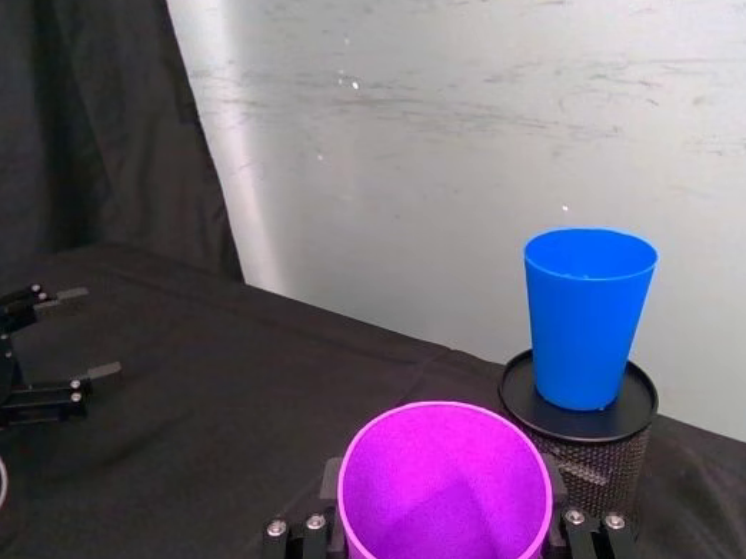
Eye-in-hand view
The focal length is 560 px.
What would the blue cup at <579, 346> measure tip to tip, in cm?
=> 9.4
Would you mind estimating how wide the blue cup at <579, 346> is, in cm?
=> 5.0
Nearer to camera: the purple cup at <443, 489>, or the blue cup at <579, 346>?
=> purple cup
